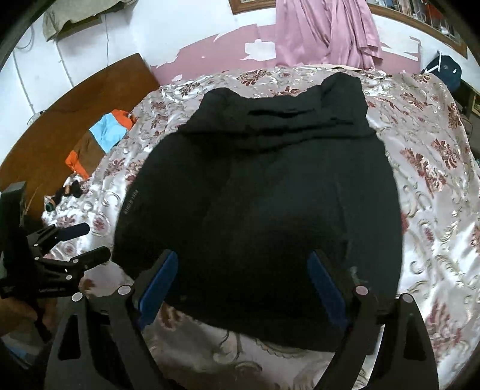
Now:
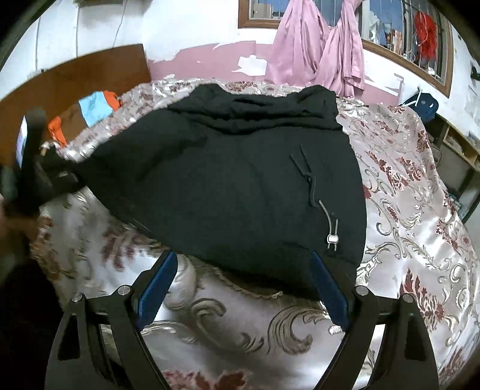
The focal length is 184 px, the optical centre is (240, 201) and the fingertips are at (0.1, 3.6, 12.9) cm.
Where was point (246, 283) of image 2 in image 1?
[280, 346]
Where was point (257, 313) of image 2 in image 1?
[287, 369]
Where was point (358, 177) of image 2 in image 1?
[396, 201]
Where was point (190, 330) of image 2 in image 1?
[232, 382]
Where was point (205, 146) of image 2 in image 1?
[227, 176]
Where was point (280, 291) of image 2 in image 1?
[307, 349]
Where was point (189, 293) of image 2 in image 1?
[232, 357]
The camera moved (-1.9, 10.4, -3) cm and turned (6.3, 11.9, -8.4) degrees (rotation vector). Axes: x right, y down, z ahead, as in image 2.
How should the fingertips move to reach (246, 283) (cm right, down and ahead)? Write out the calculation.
Same point in image 1: (280, 346)
Lens distortion: too large to triangulate
Depth by eye ~ 17.2 cm
Right of the camera ~ 0.6 cm
Down from the camera ~ 8.2 cm
From the fingertips = (right, down, depth) - fingertips = (0.6, 8.2, 17.2) - (0.1, 3.6, 12.9) = (0.5, 4.6, 4.3) cm
Between the fingers? no
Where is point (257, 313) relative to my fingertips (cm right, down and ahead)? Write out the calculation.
Same point in image 1: (287, 369)
Lens distortion: too large to triangulate
Depth by eye ~ 15.2 cm
Right of the camera ~ 1.6 cm
Down from the camera ~ 10.6 cm
From the fingertips = (right, down, depth) - fingertips = (1.6, 10.6, 15.2) - (0.1, 3.6, 12.9) = (1.5, 7.0, 2.3) cm
Between the fingers? no
